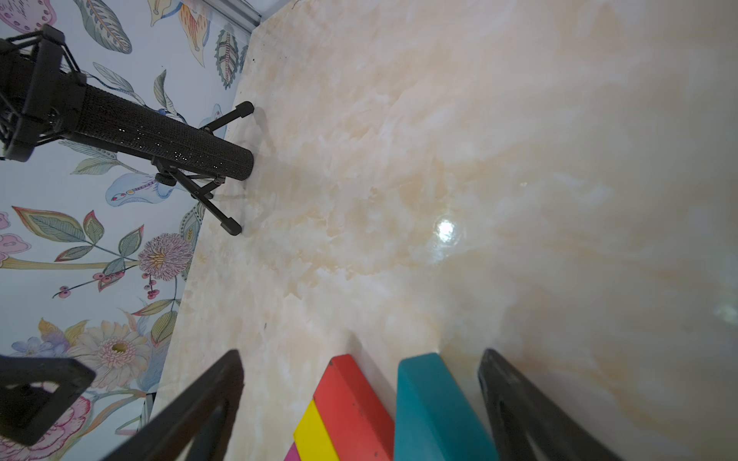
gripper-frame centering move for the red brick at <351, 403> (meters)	left 0.005, then down 0.046
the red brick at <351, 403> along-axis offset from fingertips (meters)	0.015
